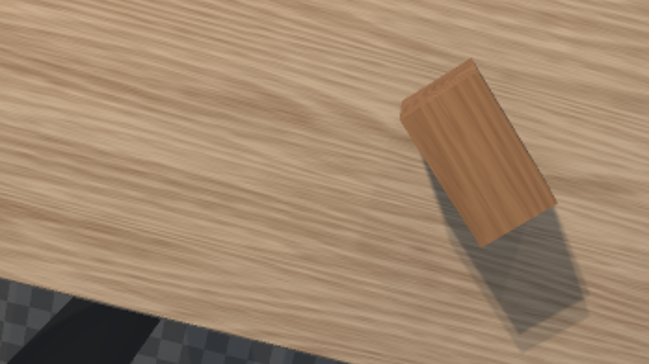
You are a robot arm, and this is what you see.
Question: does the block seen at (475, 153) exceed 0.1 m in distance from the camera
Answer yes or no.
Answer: yes

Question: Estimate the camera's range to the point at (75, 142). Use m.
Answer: 0.340 m

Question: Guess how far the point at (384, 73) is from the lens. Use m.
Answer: 0.320 m

